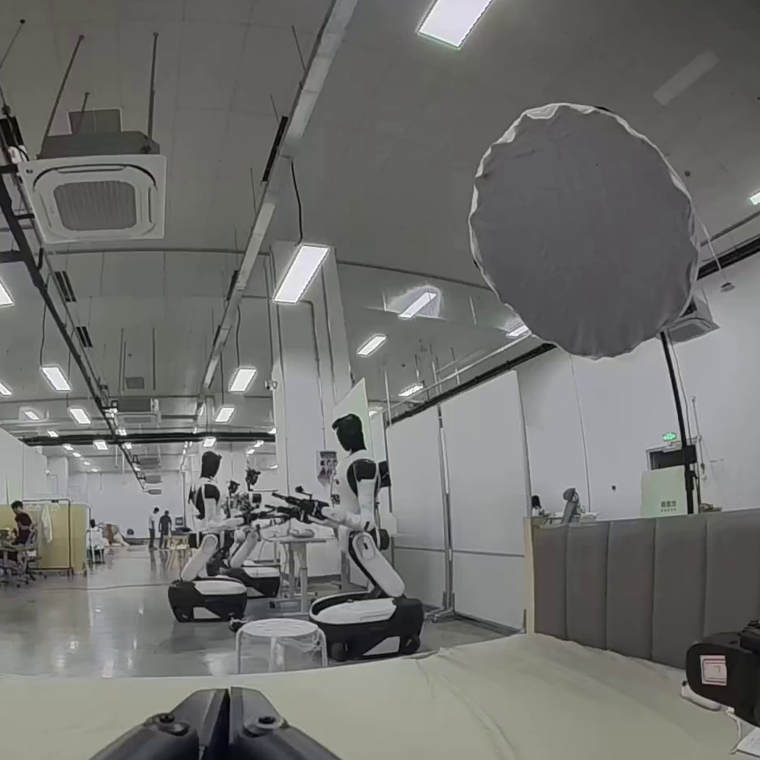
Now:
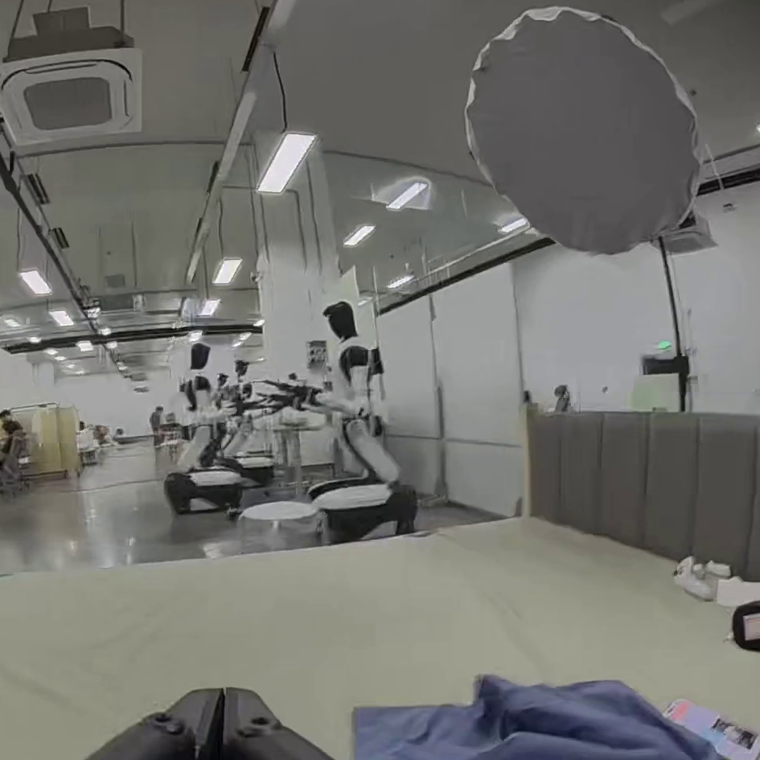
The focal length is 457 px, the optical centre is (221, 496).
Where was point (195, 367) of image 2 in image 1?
[205, 476]
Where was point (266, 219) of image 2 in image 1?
[281, 329]
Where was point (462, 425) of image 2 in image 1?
[468, 536]
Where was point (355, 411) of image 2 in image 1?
[361, 525]
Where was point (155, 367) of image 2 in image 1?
[169, 470]
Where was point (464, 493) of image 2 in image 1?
[471, 605]
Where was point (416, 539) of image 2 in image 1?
[416, 660]
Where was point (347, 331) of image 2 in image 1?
[355, 444]
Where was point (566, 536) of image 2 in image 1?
[572, 650]
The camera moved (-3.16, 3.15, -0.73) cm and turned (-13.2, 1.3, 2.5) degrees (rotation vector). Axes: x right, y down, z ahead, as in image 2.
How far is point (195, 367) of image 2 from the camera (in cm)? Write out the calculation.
In image 1: (205, 476)
Lens distortion: small
Corrected for the turn = (205, 476) rotated by (13.2, -1.3, -2.5) degrees = (191, 368)
Parallax in x = 191 - 195 = -4 px, too small to triangulate
Estimated depth ~ 419.1 cm
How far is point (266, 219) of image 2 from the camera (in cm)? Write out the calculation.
In image 1: (281, 329)
Lens distortion: too large to triangulate
Estimated depth ~ 599.2 cm
